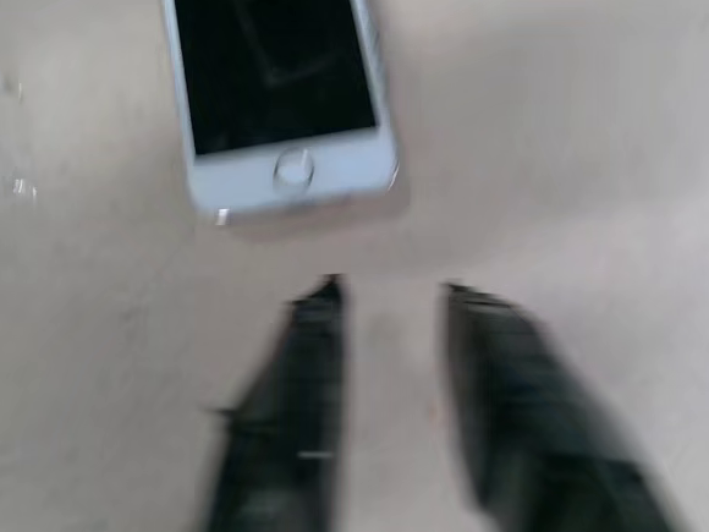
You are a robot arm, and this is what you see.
Taking depth into account, point (150, 182) and point (12, 81) are 2 inches apart.
Point (238, 3) appears at a camera distance of 5 inches.
Point (150, 182) is at a depth of 6 inches.
Looking through the camera, point (281, 143) is about 5 inches away.
Point (680, 299) lies at roughly 6 inches from the camera.
